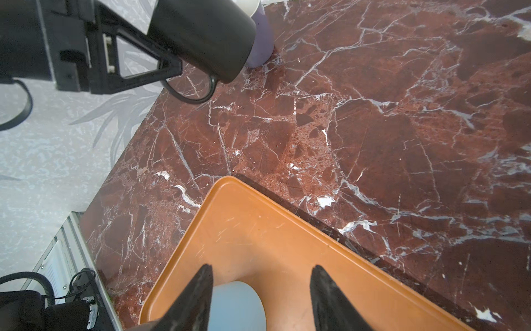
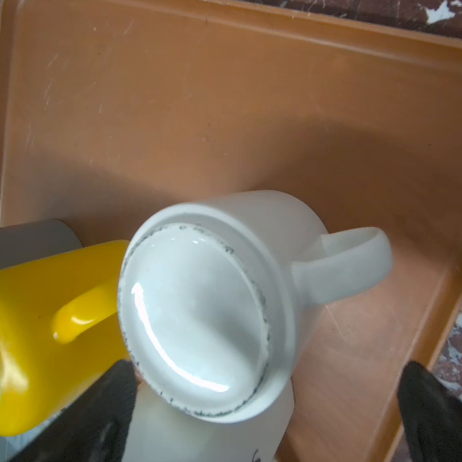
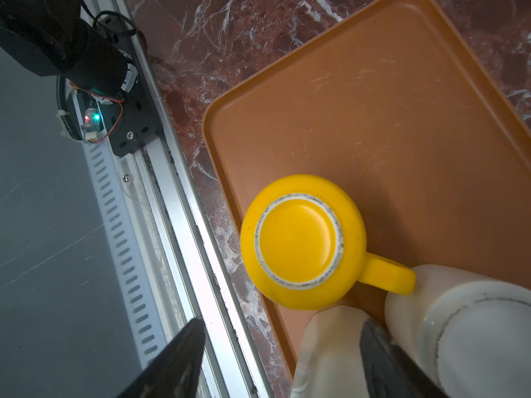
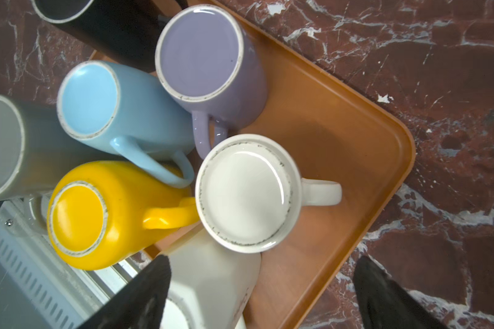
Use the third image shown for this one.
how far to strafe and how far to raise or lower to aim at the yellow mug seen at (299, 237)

right 1.3 cm, up 1.1 cm

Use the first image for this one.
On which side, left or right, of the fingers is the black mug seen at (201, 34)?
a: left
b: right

a: left

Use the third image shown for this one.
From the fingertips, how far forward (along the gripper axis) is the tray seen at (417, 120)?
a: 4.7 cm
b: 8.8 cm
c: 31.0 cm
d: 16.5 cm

d: 16.5 cm

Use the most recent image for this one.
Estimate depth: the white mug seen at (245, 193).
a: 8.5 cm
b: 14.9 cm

b: 14.9 cm

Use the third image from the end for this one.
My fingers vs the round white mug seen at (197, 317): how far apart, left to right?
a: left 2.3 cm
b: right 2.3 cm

a: left 2.3 cm

